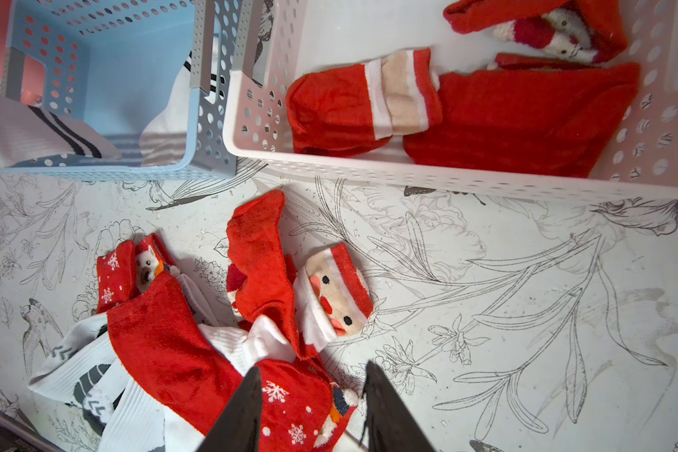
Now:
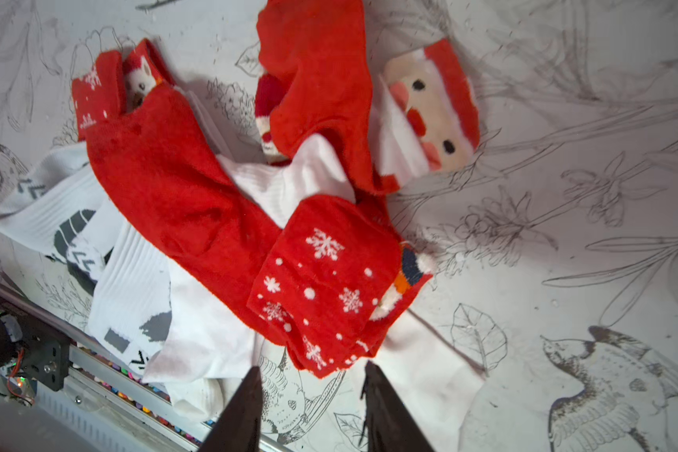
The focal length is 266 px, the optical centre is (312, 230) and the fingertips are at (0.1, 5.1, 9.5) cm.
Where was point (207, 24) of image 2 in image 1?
[195, 222]
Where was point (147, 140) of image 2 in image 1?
[150, 321]
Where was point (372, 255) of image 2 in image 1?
[310, 395]
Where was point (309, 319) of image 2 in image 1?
out of view
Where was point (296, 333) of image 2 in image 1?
out of view
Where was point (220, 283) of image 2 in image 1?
[203, 420]
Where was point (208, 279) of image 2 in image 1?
[194, 418]
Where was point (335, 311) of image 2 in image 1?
[286, 444]
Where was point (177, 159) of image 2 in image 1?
[171, 333]
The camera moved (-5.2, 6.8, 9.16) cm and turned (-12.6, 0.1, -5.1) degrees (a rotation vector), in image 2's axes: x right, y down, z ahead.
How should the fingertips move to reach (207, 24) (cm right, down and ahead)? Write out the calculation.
In image 1: (195, 222)
Lens distortion: small, but non-square pixels can throw off triangulation
Depth ≈ 22.1 cm
Right of the camera ≈ -8.7 cm
Down from the camera ≈ -16.0 cm
From the fingertips = (right, down, depth) - fingertips = (-8.7, -16.0, 22.1) - (0.1, 5.1, 9.5) = (-8.8, -21.1, 12.6) cm
Would closing now pinch that exact spot? no
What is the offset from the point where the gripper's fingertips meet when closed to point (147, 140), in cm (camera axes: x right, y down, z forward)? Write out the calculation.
In image 1: (150, 321)
Lens distortion: small, but non-square pixels can throw off triangulation
Depth ≈ 18.3 cm
Right of the camera ≈ -11.4 cm
Down from the camera ≈ -5.8 cm
From the fingertips = (right, down, depth) - fingertips = (-11.4, -5.8, 18.3) - (0.1, 5.1, 9.5) = (-11.5, -10.9, 8.8) cm
Would closing now pinch that exact spot? no
